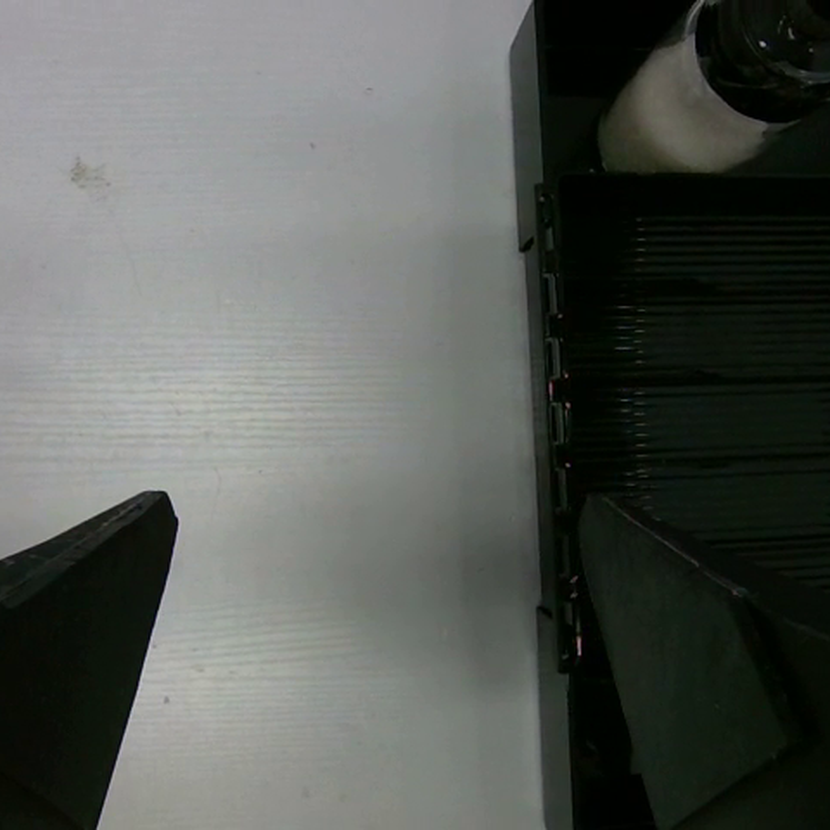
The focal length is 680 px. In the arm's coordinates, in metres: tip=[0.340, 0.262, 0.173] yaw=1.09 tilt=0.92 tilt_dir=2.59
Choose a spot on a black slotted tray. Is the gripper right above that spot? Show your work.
Black slotted tray: pixel (725, 344)
Spot straight below the gripper: (348, 480)
Gap right in the picture ≈ 0.185 m
Gap up in the picture ≈ 0.064 m
Picture right, in the arm's axes = (cos(yaw), sin(yaw)) = (cos(1.09), sin(1.09)) = (0.462, 0.887)
Picture up, in the arm's axes = (-sin(yaw), cos(yaw)) = (-0.887, 0.462)
Move = gap right × picture right + gap up × picture up = 0.185 × (0.462, 0.887) + 0.064 × (-0.887, 0.462) = (0.029, 0.194) m
New position = tip + move = (0.340, 0.262) + (0.029, 0.194) = (0.369, 0.456) m
Length of the move = √(0.029² + 0.194²) = 0.196 m
Lined up (within 0.02 m)? 0.196 ≥ 0.02, so no
